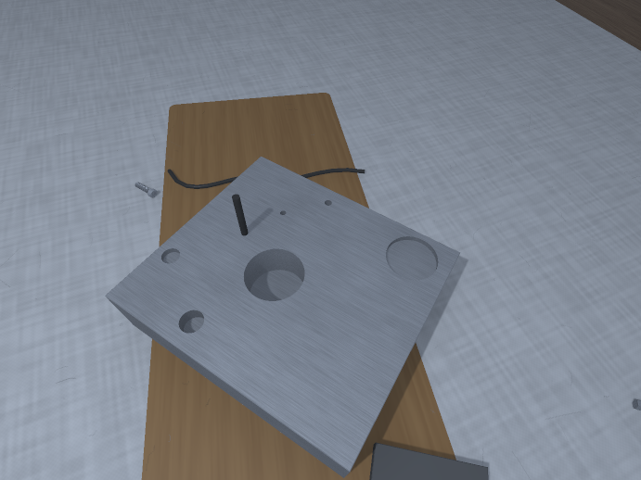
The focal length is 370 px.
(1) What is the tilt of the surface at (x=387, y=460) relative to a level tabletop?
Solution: 0°.
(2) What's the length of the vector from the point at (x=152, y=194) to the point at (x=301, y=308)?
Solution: 22.9 cm.
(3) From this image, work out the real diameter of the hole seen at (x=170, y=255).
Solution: 1.4 cm.
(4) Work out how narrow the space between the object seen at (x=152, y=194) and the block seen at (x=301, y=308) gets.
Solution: 9.3 cm.
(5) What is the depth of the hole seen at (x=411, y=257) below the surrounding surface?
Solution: 0.5 cm.
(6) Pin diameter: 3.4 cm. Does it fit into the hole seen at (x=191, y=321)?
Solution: Nope.
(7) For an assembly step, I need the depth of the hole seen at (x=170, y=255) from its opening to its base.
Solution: 0.5 cm.
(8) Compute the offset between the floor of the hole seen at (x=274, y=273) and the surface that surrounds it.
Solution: 3.2 cm.
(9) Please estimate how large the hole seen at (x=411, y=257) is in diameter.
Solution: 4.2 cm.
